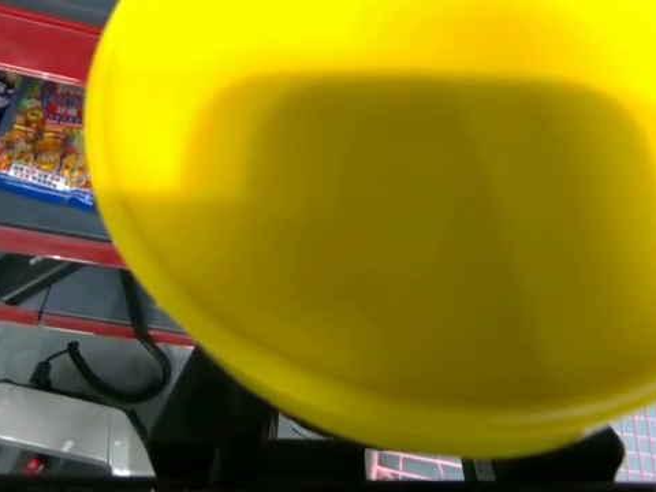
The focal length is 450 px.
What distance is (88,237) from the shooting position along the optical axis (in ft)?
2.057

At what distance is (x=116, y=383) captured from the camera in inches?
38.04

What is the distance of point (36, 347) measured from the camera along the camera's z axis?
3.207ft

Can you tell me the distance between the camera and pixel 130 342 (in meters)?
0.985

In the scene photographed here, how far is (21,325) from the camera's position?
0.983m

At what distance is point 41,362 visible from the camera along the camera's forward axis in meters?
0.887

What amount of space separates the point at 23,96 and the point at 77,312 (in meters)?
0.483

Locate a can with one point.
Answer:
(433, 205)

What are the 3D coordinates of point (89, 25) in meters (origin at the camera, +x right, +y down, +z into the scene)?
(-0.146, -0.135, 0.268)

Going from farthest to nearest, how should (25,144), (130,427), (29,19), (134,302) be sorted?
(134,302), (130,427), (25,144), (29,19)

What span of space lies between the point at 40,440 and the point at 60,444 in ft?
0.108

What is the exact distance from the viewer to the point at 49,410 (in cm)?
77.6

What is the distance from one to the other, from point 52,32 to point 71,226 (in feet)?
1.390

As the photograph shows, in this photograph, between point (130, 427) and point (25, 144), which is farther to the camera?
point (130, 427)

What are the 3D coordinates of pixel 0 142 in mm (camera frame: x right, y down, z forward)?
(-463, -146, 614)

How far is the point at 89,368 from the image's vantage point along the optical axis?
3.137 ft

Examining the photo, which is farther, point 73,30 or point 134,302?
point 134,302

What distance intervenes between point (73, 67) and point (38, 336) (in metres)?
0.911
